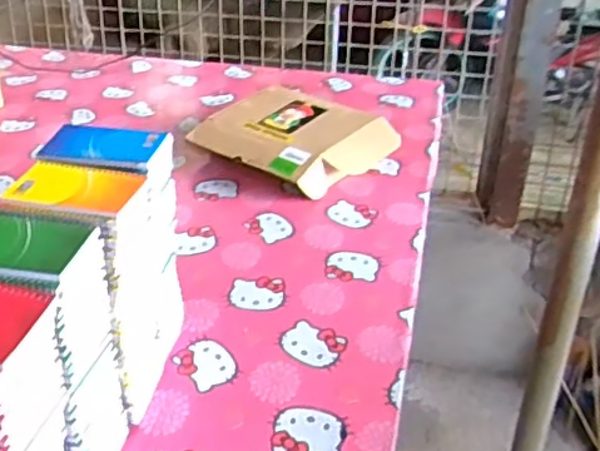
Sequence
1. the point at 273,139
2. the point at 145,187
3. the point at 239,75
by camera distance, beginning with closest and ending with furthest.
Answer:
the point at 145,187 < the point at 273,139 < the point at 239,75

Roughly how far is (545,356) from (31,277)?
1.203 meters

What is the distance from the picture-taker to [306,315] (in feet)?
3.304

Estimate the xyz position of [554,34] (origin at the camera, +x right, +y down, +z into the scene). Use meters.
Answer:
(0.577, -0.438, 1.644)

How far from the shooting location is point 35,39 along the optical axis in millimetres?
1982

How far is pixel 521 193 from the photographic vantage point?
1.958 meters

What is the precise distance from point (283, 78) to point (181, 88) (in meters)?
0.261

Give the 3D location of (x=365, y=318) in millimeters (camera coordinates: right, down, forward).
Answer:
(88, 128, 999)

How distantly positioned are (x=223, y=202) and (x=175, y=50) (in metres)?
0.802

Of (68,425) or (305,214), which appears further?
(305,214)

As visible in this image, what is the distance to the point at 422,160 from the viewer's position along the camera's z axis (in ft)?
4.571

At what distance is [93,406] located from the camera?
71.2 centimetres

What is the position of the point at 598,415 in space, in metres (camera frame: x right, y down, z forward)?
(0.800, 0.509, 2.025)

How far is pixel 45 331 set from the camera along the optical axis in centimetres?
56.9

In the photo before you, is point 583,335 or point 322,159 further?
point 583,335

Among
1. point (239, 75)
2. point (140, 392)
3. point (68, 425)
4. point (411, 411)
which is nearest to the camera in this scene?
point (68, 425)

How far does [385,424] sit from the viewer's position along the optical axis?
0.845 m

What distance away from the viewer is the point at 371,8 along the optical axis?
5.769ft

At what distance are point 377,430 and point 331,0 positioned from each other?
1237mm

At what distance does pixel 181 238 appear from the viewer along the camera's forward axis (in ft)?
3.750

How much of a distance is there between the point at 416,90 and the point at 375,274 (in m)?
0.781

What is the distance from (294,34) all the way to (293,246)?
862mm

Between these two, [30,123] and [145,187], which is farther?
[30,123]
